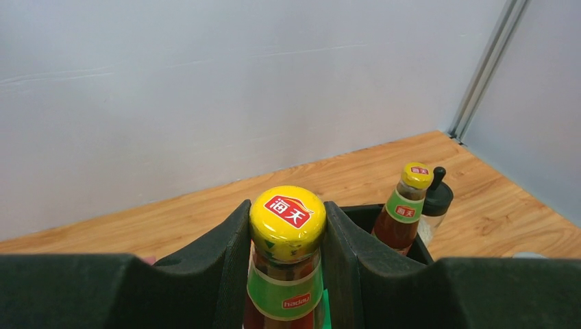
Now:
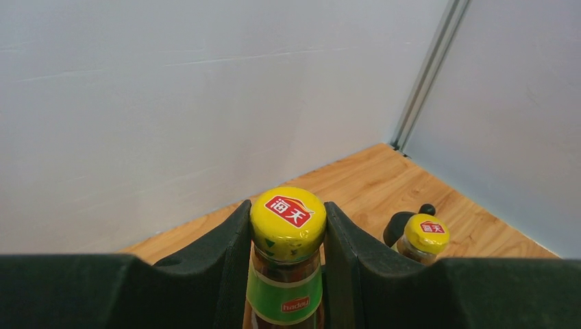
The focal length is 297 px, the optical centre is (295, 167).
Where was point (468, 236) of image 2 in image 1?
[505, 216]
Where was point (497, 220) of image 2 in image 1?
[544, 207]
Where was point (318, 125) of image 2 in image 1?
[370, 108]
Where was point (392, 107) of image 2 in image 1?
[448, 97]
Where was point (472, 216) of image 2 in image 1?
[515, 200]
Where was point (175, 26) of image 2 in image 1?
[260, 30]
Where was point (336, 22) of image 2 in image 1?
[385, 21]
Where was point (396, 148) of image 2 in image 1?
[453, 136]
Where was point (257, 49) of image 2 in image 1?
[317, 44]
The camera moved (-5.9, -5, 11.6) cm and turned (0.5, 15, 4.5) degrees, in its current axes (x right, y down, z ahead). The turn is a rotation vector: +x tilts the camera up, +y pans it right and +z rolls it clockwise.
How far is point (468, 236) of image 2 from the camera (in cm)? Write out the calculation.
In image 1: (505, 216)
Lens distortion: small
Corrected for the turn = (505, 216) rotated by (-0.5, -15, -4.5) degrees = (408, 200)
Parallax in x = 408 - 468 = -60 px
Pixels from centre = 408 - 295 = 113 px
Depth = (focal length * move right - pixels from centre * move ahead) / parallax = (297 * (-5.9) - 113 * 11.6) / (-60) = (-1752.3 - 1310.8) / (-60) = -3063.1 / (-60) = 51.1 cm
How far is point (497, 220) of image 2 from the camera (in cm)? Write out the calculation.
In image 1: (544, 207)
Lens distortion: small
Corrected for the turn = (544, 207) rotated by (-0.5, -15, -4.5) degrees = (435, 189)
Parallax in x = 435 - 497 = -62 px
Pixels from centre = 435 - 295 = 140 px
Depth = (focal length * move right - pixels from centre * move ahead) / parallax = (297 * (-5.9) - 140 * 11.6) / (-62) = (-1752.3 - 1624) / (-62) = -3376.3 / (-62) = 54.5 cm
